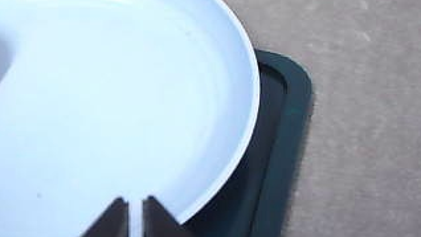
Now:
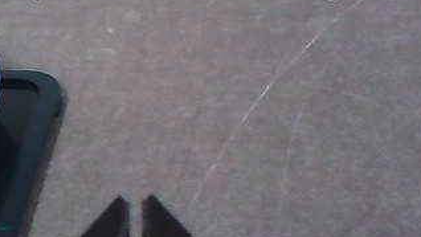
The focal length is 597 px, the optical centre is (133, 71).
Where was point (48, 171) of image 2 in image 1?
[297, 194]
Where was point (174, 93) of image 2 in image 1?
out of view
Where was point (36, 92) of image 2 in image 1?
[285, 87]
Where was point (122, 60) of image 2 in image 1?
[380, 52]
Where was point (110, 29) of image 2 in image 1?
[364, 4]
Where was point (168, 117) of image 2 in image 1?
out of view
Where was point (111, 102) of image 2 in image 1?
[369, 113]
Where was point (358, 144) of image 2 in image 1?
out of view
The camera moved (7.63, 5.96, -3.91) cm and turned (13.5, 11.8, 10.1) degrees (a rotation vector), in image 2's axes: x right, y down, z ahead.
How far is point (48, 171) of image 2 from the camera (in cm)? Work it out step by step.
In image 1: (297, 194)
Lens distortion: small
Corrected for the turn = (297, 194) rotated by (-13.5, -11.8, -10.1) degrees = (210, 321)
Disparity in x = 210 - 48 = 162 px
Pixels from centre = 210 - 133 = 77 px
Depth = (focal length * move right - pixels from centre * move ahead) / disparity = (597 * 7.63 - 77 * (-3.91)) / 162 = (4555.11 - (-301.07)) / 162 = 4856.18 / 162 = 30.0 cm
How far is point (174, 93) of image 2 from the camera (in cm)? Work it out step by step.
In image 1: out of view, so can't triangulate
Depth by eye ≈ 35.5 cm
